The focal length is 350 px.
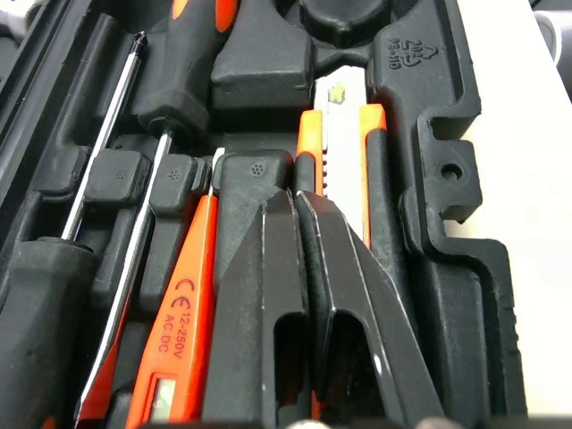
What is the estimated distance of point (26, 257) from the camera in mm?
100

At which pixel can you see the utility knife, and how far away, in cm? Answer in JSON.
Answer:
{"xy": [340, 135], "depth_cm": 11.7}

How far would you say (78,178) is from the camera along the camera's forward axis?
0.12 metres

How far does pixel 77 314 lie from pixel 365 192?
0.303ft

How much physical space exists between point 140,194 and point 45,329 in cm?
4.7

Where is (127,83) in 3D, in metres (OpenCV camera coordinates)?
(-0.064, -0.052, 0.139)

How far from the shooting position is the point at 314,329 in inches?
2.45

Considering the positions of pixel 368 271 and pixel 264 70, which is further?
pixel 264 70

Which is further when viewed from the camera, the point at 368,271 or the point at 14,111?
the point at 14,111

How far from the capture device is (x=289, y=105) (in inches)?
5.02

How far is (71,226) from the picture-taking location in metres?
0.11

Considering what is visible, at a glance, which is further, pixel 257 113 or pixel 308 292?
pixel 257 113

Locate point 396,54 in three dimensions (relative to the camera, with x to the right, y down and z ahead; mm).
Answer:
(38, -55, 120)

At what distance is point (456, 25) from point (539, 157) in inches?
2.41

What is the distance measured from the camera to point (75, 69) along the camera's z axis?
136mm

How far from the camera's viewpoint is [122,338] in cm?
10.3

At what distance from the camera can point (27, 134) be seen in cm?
12.0

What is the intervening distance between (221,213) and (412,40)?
8.8cm
